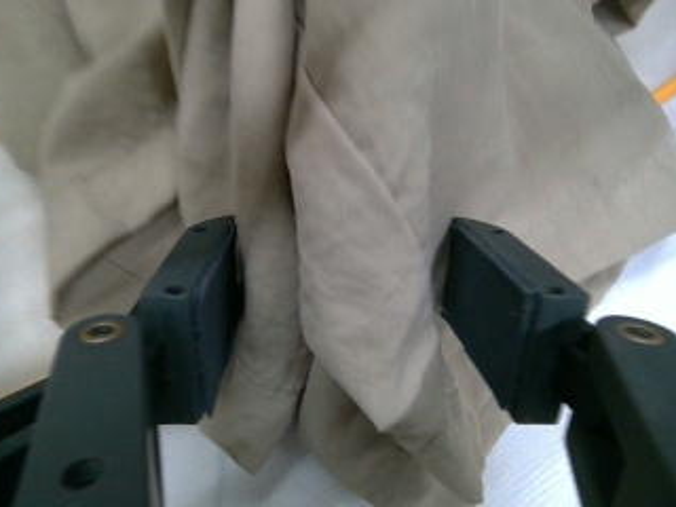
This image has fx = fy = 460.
Guess how far the beige garment located at (417, 136) is from the lens. Answer in a sentence. Answer: In camera coordinates, the beige garment located at (417, 136) has a depth of 65 mm.
How far away from the viewer does the surface at (634, 176) sit? Answer in a sentence. Answer: The distance from the camera to the surface at (634, 176) comes out to 127 mm.
Is the surface at (113, 123) less than 190 mm out from the lens? Answer: yes
Next, the distance between the surface at (68, 307) and the beige garment located at (417, 136). Answer in a sentence. Answer: The distance separating the surface at (68, 307) and the beige garment located at (417, 136) is roughly 83 mm.
Which one is more in the foreground, the surface at (30, 322) or the surface at (341, 186)? Answer in a sentence. Answer: Of the surface at (341, 186) and the surface at (30, 322), the one nearer the lens is the surface at (341, 186).
